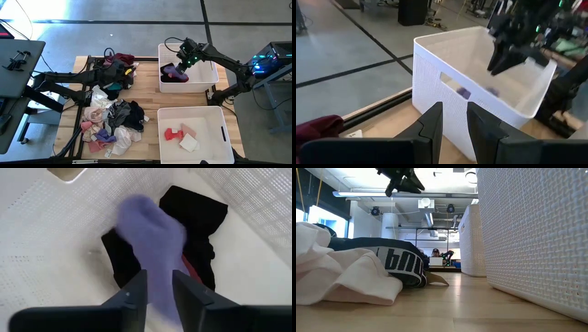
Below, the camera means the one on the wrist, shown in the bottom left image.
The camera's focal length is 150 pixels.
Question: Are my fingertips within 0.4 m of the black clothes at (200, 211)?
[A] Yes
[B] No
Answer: A

